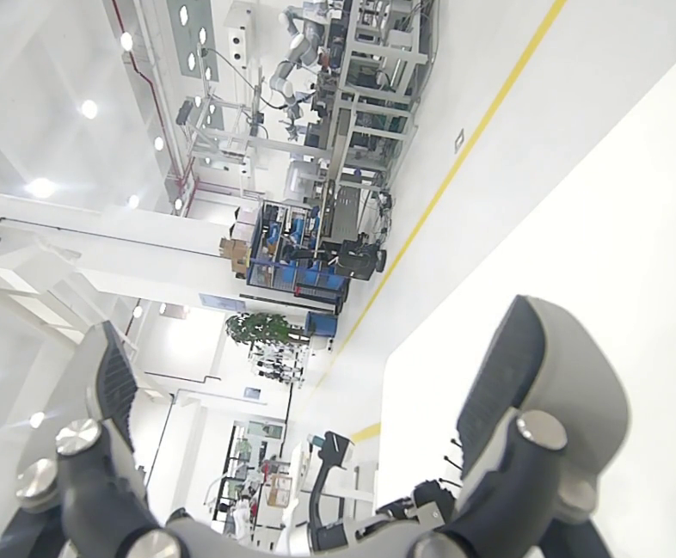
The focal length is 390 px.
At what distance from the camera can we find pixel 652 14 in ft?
4.39

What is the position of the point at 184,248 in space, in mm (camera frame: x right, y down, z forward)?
(-2047, -398, 4880)

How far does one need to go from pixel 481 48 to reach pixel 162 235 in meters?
4.06

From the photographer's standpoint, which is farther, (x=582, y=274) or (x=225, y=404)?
(x=225, y=404)

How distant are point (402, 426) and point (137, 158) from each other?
6.66 m

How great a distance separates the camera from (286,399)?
21.594 feet

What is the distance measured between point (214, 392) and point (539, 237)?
274.70 inches

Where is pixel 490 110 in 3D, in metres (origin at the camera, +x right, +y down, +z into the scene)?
(0.847, -0.952, 2.316)

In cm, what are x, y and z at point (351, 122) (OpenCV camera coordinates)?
(10.3, -157.0, 396.1)

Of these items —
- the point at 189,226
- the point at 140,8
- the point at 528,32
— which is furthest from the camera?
the point at 140,8

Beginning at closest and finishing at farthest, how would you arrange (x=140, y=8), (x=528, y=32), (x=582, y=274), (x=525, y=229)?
(x=582, y=274), (x=525, y=229), (x=528, y=32), (x=140, y=8)

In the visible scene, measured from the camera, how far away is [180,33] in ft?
20.22

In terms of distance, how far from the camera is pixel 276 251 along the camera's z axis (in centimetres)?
493.8

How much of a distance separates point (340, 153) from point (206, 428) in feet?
17.21

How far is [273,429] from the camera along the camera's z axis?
6492mm

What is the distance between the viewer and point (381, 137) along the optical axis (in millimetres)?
4226

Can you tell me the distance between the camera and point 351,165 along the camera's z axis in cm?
434.8

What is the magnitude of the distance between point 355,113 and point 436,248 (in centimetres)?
200.8

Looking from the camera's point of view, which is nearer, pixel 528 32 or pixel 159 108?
pixel 528 32

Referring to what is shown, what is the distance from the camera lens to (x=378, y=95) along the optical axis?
3.85 meters

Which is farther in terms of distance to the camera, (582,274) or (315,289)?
(315,289)

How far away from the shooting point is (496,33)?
96.23 inches

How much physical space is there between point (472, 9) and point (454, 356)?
3187 mm
